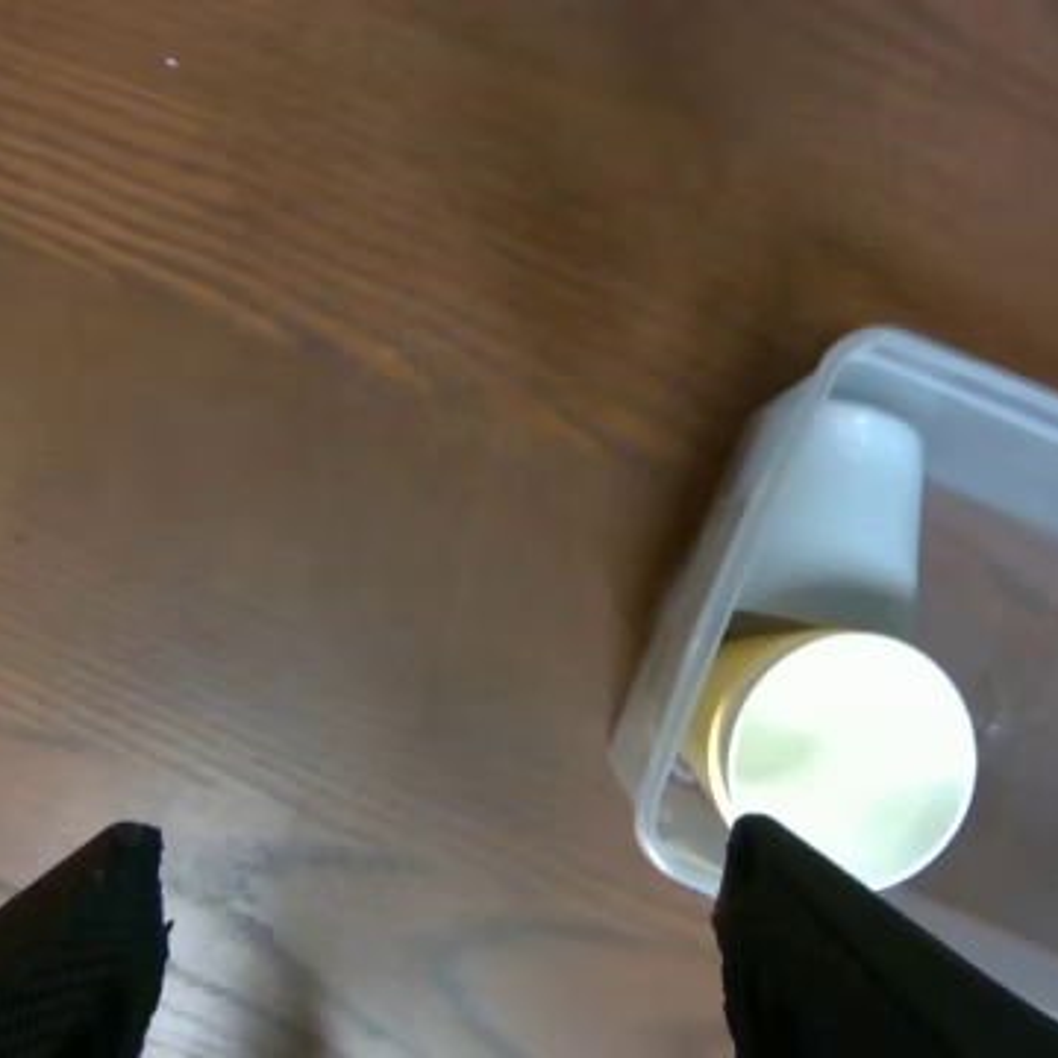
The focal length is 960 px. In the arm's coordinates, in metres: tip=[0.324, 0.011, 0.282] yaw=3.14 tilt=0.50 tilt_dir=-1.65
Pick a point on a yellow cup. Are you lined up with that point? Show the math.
Yellow cup: at (830, 745)
Going straight down, the gripper lands at: (388, 641)
Error right in the image ≈ 0.133 m
Error up in the image ≈ -0.023 m
Image right, in the arm's axes = (cos(yaw), sin(yaw)) = (cos(3.14), sin(3.14)) = (-1.000, 0.002)
Image up, in the arm's axes = (-sin(yaw), cos(yaw)) = (-0.002, -1.000)
Move = error right * image right + error up * image up = 0.133 * (-1.000, 0.002) + (-0.023) * (-0.002, -1.000) = (-0.133, 0.023) m
Goal = tip + move = (0.324, 0.011) + (-0.133, 0.023) = (0.191, 0.034) m
Distance to move = sqrt((-0.133)^2 + 0.023^2) = 0.135 m
Lined up (within 0.02 m)? 0.135 >= 0.02, so no
